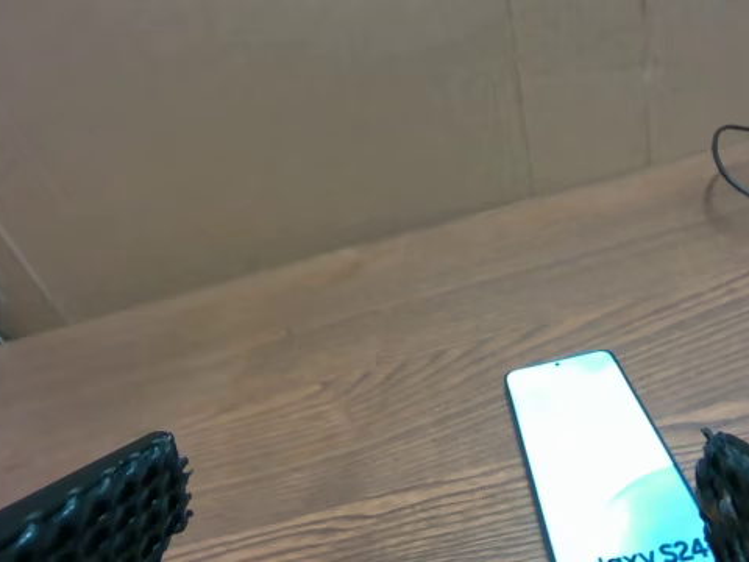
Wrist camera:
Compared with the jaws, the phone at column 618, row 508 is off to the right.
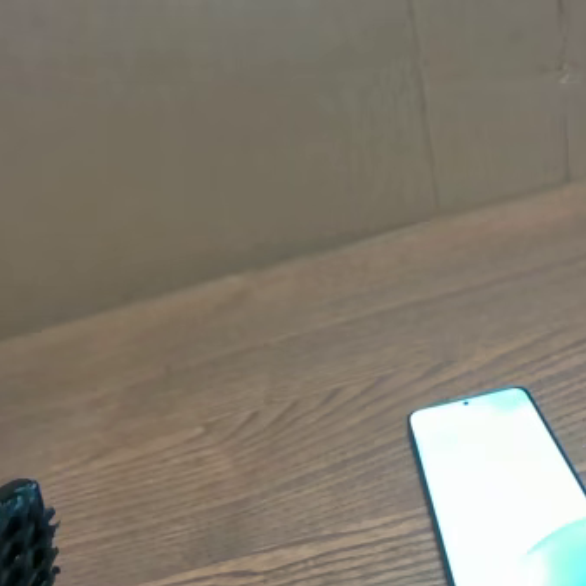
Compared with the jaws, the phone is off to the right.
